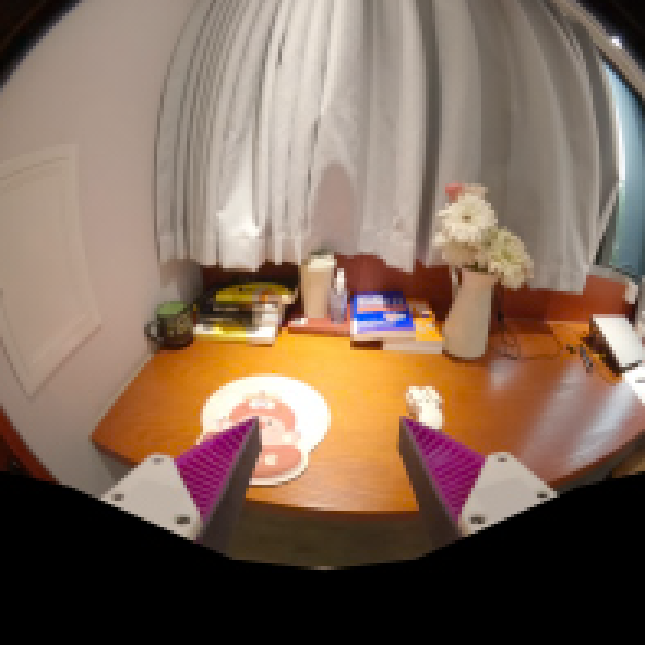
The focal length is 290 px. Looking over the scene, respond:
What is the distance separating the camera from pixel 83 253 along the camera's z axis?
363 mm

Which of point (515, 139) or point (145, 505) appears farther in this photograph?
point (515, 139)

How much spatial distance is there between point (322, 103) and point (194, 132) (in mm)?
298

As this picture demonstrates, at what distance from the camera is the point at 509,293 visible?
76.0 cm

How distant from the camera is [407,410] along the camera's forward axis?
1.630ft

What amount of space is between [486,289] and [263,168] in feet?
1.750

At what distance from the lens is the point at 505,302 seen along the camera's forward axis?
0.776 meters

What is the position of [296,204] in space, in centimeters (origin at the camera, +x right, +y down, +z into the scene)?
(-5.5, -24.5, 56.2)

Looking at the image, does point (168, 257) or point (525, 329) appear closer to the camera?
point (168, 257)

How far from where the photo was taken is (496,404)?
0.491 m

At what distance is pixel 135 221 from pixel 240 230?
0.252m

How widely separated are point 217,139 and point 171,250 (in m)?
0.305

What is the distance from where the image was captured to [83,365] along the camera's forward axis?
389 millimetres

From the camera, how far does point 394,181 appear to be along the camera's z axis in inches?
22.16

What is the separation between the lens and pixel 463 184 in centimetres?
49.0

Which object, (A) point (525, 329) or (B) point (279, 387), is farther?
(A) point (525, 329)

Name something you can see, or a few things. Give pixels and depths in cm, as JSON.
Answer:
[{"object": "flower vase", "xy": [466, 306], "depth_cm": 58.8}, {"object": "small white mouse", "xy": [423, 407], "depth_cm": 45.4}, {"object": "white plate", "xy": [270, 423], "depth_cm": 46.3}, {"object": "wooden desk", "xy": [515, 404], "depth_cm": 48.1}, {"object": "curtains", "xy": [384, 109], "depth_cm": 54.4}]

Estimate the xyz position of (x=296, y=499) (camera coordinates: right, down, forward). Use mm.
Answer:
(-37, 249, 345)
